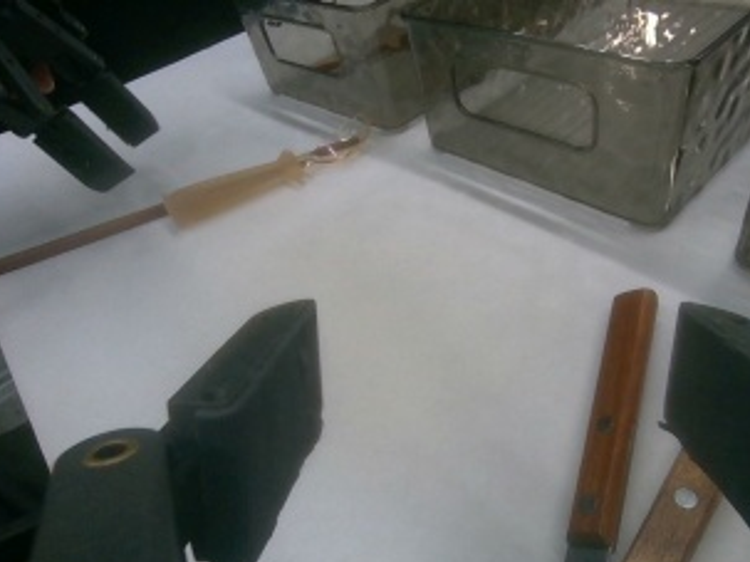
> Measure the width of the wooden handle at (629, 335) from the image. In cm, please.
~1.3 cm
